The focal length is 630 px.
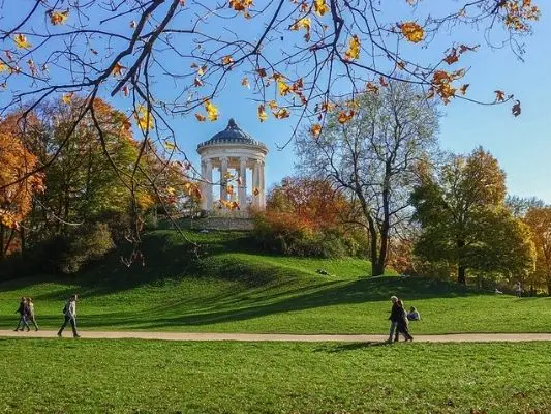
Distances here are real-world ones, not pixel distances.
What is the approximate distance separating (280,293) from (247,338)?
46.0 ft

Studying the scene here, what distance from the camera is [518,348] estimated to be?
16.4 metres

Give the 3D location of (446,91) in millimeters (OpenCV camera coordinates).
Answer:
(1376, -930, 5161)

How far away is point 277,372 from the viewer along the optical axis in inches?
524

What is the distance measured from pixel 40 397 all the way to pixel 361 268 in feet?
117

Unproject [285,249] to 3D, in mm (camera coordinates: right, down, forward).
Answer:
(727, 3035, 44886)

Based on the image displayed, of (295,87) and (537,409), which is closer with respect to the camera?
(295,87)

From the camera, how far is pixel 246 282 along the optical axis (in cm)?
3740

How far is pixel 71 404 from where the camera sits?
10232 millimetres

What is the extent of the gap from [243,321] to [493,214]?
16.3 metres

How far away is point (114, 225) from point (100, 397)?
121ft

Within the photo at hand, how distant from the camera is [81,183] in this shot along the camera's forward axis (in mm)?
47701

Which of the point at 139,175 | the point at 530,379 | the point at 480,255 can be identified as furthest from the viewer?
the point at 480,255

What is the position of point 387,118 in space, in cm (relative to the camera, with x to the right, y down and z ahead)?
(593, -470, 3391)

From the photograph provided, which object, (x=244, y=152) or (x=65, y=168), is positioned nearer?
(x=65, y=168)

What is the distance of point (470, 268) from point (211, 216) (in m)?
24.5

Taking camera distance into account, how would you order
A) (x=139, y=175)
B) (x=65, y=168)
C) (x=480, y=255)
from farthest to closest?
(x=65, y=168) → (x=480, y=255) → (x=139, y=175)

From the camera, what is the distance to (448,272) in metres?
42.5

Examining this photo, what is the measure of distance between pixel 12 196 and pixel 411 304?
23.2m

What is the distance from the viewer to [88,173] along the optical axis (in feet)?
153

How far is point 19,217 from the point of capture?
697 cm

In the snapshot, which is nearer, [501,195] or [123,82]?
[123,82]

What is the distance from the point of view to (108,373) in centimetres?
1320
